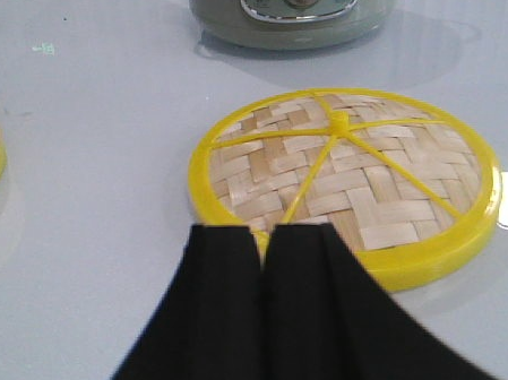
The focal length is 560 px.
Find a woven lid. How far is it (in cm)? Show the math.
Pixel: (377, 163)
Edge pixels: (206, 135), (494, 221)
Apparent size = √((494 - 206)² + (221 - 135)²) = 301 px
Actual size ≈ 21.3 cm
Depth = focal length · actual size / apparent size = 560 · 21.3 / 301 = 39.6 cm
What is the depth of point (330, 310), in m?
0.088
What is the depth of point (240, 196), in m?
0.362
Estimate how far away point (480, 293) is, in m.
0.315
